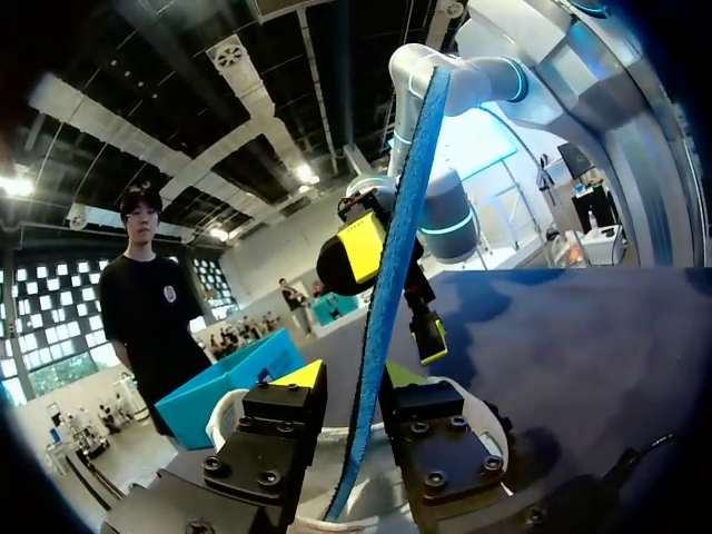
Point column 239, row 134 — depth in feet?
Approx. 15.2 feet.
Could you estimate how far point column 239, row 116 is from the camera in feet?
Approx. 14.3 feet.
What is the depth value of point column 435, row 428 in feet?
Approx. 0.2 feet.
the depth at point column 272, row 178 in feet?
Approx. 23.6 feet.
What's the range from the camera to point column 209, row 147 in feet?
Approx. 14.5 feet.
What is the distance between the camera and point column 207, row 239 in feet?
Approx. 25.4 feet.
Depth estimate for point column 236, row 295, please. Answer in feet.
Approx. 26.1 feet.
